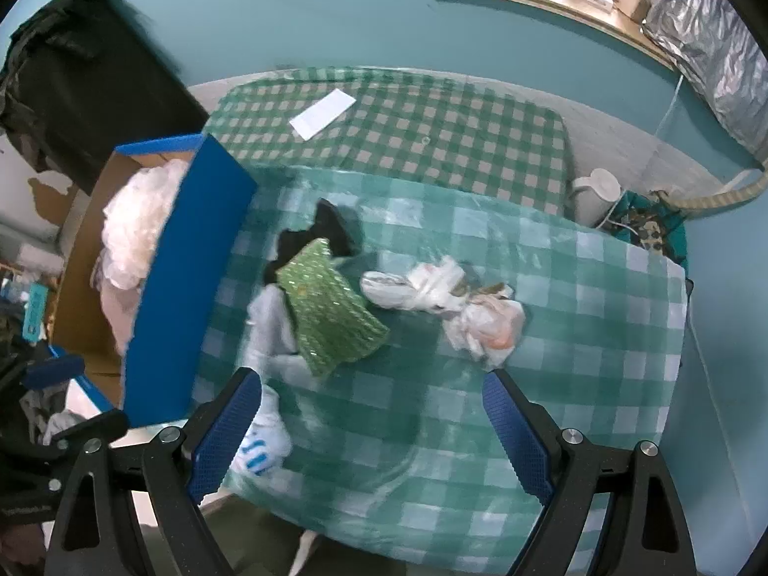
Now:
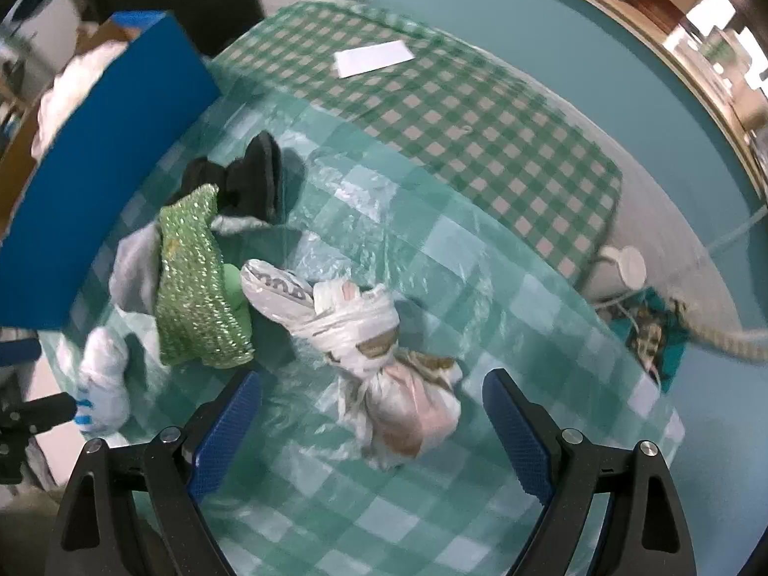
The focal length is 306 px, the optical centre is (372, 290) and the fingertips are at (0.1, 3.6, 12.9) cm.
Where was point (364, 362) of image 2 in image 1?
[458, 300]
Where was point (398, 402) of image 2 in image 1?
[486, 316]
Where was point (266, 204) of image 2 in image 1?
[348, 243]
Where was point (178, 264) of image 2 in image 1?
[313, 298]
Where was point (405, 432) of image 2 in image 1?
[499, 334]
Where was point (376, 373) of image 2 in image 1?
[466, 305]
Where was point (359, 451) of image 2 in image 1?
[477, 363]
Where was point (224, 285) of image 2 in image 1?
[356, 295]
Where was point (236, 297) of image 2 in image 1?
[363, 302]
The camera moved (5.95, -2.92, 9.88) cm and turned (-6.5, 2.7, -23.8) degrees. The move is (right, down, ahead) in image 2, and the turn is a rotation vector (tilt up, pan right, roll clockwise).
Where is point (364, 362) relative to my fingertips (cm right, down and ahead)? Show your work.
Same point in image 1: (458, 300)
Lens distortion: small
With the camera's turn undone = (458, 300) rotated by (6.5, -2.7, 23.8) degrees = (439, 297)
Parallax in x = 439 − 364 = 75 px
Pixels from centre = 439 − 372 = 67 px
Depth = (focal length × move right − pixels from centre × move ahead) / parallax = (306 × 5.95 − 67 × 9.88) / 75 = (1820.7 − 661.96) / 75 = 1158.74 / 75 = 15.4 cm
Right of the camera = (x − centre x) × depth / focal length = (364 − 372) × 15.4 / 306 = -0.4 cm
Down from the camera = (y − centre y) × depth / focal length = (362 − 290) × 15.4 / 306 = 3.6 cm
From the fingertips = (right, down, depth) − fingertips = (-0.4, 3.6, 15.4) − (0.1, 3.6, 12.9) = (-0.5, 0.0, 2.5) cm
Would the fingertips close on that exact spot? no
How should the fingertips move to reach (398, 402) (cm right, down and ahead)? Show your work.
Same point in image 1: (486, 316)
Lens distortion: small
With the camera's turn undone = (486, 316) rotated by (6.5, -2.7, 23.8) degrees = (457, 322)
Parallax in y = 322 − 402 = -80 px
Pixels from centre = 322 − 290 = 32 px
Depth = (focal length × move down − pixels from centre × move ahead) / parallax = (306 × (-2.92) − 32 × 9.88) / (-80) = (-893.52 − 316.16) / (-80) = -1209.68 / (-80) = 15.1 cm
Right of the camera ≈ 1.3 cm
Down from the camera ≈ 5.8 cm
From the fingertips = (right, down, depth) − fingertips = (1.3, 5.8, 15.1) − (0.1, 3.6, 12.9) = (1.2, 2.2, 2.2) cm
Would the fingertips close on that exact spot? no
